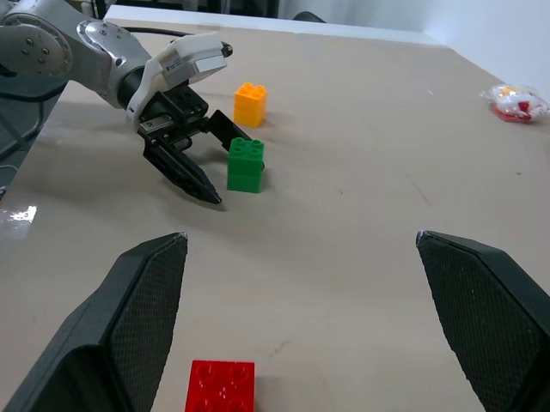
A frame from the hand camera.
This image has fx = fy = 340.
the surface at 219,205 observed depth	28.1 centimetres
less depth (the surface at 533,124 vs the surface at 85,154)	the surface at 85,154
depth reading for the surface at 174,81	28.1 centimetres
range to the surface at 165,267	8.1 centimetres
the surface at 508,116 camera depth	53.7 centimetres
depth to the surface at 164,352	8.0 centimetres
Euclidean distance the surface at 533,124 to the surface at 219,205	54.7 centimetres
